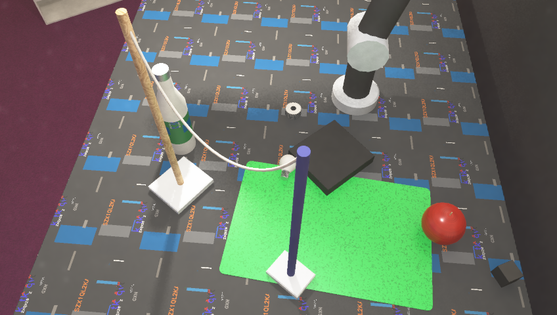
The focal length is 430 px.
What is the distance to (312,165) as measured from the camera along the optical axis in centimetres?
90.7

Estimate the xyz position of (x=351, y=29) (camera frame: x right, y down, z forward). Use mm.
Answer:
(150, -266, 891)

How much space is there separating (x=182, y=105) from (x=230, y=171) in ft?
0.580

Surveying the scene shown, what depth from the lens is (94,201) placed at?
88.3 cm

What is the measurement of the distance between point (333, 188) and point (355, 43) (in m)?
0.296

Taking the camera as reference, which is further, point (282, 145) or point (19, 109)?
point (19, 109)

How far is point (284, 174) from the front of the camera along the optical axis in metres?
0.893

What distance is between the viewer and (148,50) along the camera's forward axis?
3.719ft

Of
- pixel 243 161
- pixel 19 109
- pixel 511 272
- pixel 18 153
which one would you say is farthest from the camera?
pixel 19 109

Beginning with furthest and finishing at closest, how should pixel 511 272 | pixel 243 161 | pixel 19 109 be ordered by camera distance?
pixel 19 109 → pixel 243 161 → pixel 511 272

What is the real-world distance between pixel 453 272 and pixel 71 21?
2.149 m

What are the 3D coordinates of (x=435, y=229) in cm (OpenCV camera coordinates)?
(28.9, 13.3, 79.3)

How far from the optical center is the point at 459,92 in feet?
3.492

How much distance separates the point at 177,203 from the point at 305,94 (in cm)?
41.2

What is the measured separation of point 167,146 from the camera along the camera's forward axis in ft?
2.537

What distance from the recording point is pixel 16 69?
1990 millimetres

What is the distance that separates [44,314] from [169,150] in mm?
361

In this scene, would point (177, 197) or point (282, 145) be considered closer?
point (177, 197)

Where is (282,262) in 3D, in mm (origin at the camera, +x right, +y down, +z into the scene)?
(8, 195, 799)

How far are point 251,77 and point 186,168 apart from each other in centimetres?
31.3

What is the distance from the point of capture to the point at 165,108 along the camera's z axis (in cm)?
82.7

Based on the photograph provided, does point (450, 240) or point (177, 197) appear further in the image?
point (177, 197)

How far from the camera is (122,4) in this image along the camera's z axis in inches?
89.19
